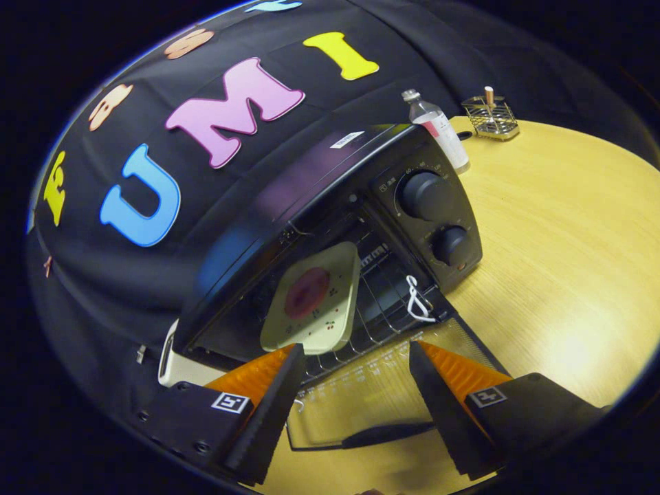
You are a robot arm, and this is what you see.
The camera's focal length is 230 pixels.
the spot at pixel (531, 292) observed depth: 15.5 cm.
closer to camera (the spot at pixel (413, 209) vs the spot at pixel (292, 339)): The spot at pixel (413, 209).
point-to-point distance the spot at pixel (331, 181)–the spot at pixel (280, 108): 60.6 cm.
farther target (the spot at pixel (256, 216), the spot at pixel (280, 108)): The spot at pixel (280, 108).
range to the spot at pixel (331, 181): 13.1 cm.
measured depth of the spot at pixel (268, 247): 13.9 cm.
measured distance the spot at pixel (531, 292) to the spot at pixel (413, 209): 16.8 cm.
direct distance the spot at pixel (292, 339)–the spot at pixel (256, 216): 14.1 cm.
